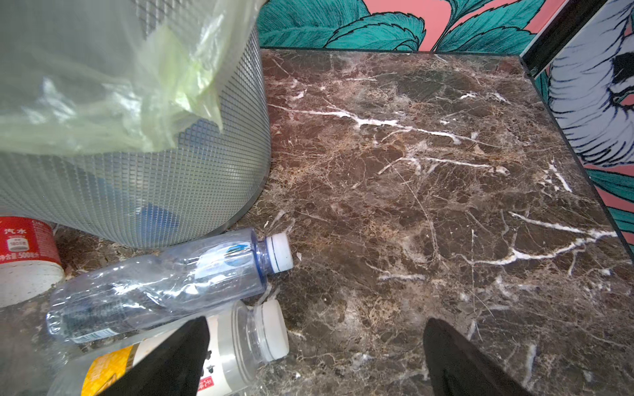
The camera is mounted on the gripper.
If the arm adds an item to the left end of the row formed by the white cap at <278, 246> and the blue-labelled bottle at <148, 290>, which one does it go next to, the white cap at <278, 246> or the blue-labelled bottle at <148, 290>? the blue-labelled bottle
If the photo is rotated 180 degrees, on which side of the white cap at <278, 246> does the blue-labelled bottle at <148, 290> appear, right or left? right
